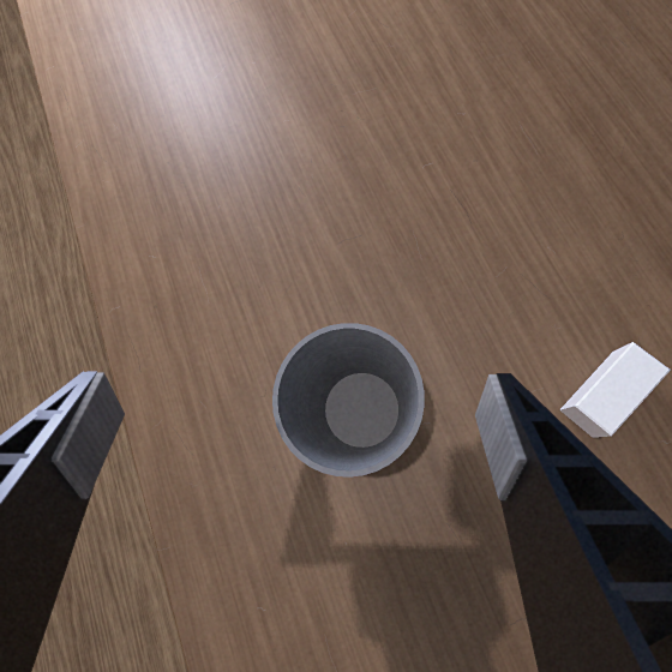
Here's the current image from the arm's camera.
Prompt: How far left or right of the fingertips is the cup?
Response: Right: 19 millimetres

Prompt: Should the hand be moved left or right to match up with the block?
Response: Right

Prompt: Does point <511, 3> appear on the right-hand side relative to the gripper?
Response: Yes

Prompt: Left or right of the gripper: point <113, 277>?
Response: Left

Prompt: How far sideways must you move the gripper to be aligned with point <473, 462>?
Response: Right: 100 millimetres

